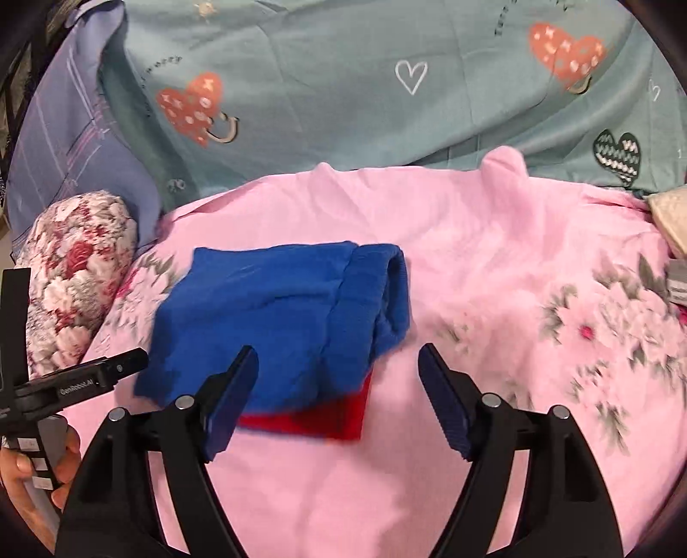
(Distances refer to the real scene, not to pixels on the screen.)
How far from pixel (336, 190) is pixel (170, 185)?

381 millimetres

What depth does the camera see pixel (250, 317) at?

193 millimetres

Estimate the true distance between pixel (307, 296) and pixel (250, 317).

49 millimetres

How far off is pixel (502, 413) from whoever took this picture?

62 millimetres

